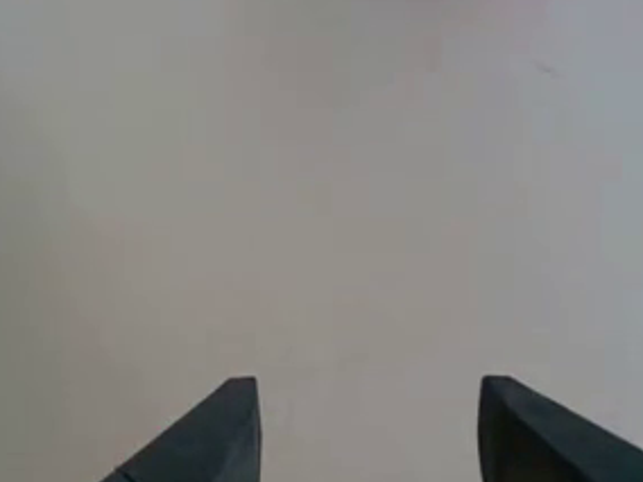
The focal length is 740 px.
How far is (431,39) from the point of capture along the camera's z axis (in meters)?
0.34

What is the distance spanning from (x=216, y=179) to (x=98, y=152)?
0.04 meters

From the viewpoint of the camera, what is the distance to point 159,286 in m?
0.21

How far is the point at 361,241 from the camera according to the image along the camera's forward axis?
253 millimetres

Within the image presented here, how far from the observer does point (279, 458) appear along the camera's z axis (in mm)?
194

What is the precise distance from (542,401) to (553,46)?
333 mm

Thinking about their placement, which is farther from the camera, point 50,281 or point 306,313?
point 306,313

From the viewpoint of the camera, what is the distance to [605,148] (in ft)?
1.17

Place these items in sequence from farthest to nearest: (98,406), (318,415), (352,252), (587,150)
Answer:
(587,150) → (352,252) → (318,415) → (98,406)

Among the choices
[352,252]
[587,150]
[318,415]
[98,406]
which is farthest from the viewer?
[587,150]

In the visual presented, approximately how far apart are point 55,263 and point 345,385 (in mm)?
90

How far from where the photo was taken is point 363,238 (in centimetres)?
25.4

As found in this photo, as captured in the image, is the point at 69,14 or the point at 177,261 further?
the point at 69,14

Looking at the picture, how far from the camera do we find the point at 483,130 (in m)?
0.32

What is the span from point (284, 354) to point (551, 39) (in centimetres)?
26.0

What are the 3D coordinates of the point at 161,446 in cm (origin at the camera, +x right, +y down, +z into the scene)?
(-1.8, 2.3, 7.8)

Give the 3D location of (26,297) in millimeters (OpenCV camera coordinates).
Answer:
(-78, 15, 190)

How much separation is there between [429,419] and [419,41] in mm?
185

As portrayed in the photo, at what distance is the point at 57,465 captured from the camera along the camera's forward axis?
0.554 feet

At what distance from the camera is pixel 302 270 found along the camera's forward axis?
0.23 metres

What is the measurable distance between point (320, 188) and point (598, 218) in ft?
0.44

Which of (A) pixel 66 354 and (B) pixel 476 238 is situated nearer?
(A) pixel 66 354

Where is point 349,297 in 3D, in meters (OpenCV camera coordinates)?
(0.009, 0.019, 0.237)
